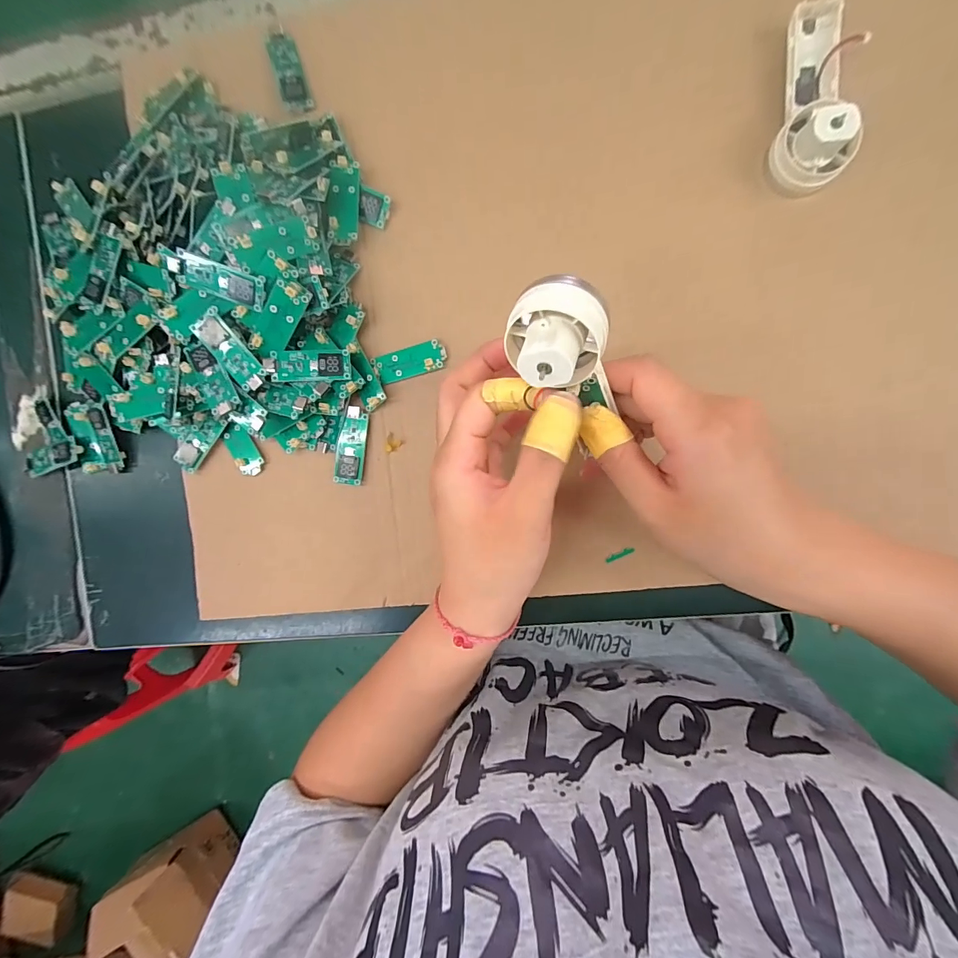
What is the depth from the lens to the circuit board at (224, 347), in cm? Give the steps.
Edge pixels: (201, 318), (260, 386)
Real span across the view: about 5.4 cm
Apparent span = sqrt((260 - 201)^2 + (386 - 318)^2) = 90 px
Focal length: about 420 px
Depth = focal length * real span / apparent span = 420 * 5.4 / 90 = 25.2 cm
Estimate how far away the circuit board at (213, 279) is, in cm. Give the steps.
Edge pixels: (163, 257), (266, 294)
Real span across the view: about 6.4 cm
Apparent span = sqrt((266 - 163)^2 + (294 - 257)^2) = 109 px
Depth = focal length * real span / apparent span = 420 * 6.4 / 109 = 24.7 cm
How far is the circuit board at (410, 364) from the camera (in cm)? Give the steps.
Edge pixels: (376, 373), (446, 350)
Real span across the view: about 4.8 cm
Apparent span = sqrt((446 - 376)^2 + (373 - 350)^2) = 74 px
Depth = focal length * real span / apparent span = 420 * 4.8 / 74 = 27.2 cm
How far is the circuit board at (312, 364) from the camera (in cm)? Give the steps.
Edge pixels: (263, 366), (351, 366)
Real span across the view: about 5.5 cm
Apparent span = 351 - 263 = 88 px
Depth = focal length * real span / apparent span = 420 * 5.5 / 88 = 26.2 cm
